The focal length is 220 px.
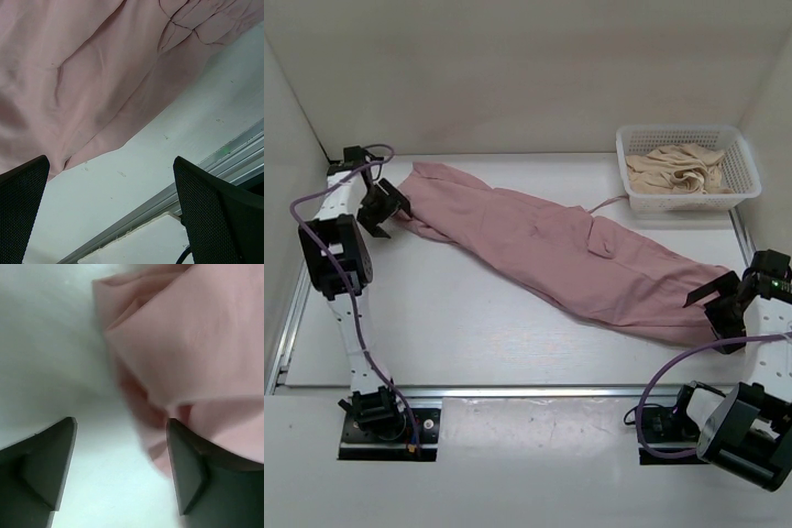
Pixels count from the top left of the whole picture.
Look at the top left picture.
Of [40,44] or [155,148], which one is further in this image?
[155,148]

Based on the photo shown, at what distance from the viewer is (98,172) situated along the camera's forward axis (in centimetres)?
30.2

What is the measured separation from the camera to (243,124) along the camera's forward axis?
0.20m

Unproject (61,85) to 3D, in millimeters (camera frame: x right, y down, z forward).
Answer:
(-56, -37, 167)

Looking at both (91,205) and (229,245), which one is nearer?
(229,245)

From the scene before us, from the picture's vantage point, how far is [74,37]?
0.438ft

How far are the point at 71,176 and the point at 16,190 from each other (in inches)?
9.16

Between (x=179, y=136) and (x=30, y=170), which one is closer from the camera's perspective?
(x=30, y=170)

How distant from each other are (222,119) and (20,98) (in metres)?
0.18

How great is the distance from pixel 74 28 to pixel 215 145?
0.17 m

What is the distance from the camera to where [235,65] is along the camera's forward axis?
0.17m

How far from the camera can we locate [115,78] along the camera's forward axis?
0.483ft

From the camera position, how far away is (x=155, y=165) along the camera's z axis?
264mm

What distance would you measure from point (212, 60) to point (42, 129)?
16.9 centimetres

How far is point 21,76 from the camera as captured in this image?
0.552ft

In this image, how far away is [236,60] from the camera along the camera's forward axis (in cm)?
16.8

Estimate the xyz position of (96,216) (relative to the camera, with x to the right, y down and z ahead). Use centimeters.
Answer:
(-6.5, 15.7, 39.0)
